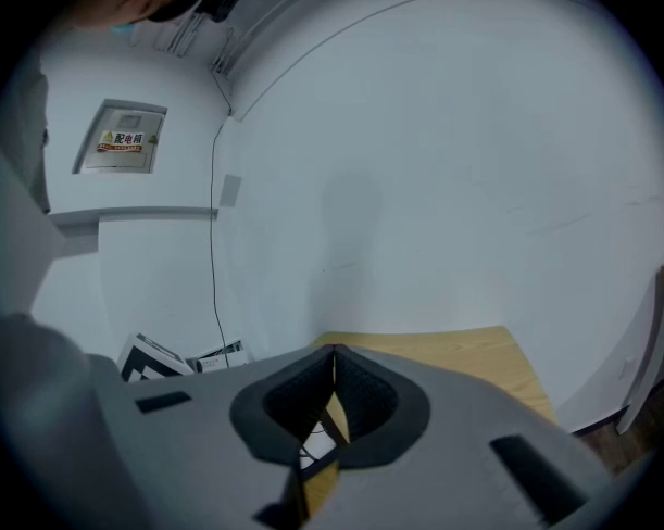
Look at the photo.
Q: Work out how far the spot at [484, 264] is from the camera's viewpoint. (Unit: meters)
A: Roughly 0.323m
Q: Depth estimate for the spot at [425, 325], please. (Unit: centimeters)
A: Roughly 42.0cm
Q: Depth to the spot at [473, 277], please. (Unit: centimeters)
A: Roughly 34.1cm
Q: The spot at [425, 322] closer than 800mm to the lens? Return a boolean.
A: True
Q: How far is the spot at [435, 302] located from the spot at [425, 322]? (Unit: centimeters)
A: Roughly 6.6cm
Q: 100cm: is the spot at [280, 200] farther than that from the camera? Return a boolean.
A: False
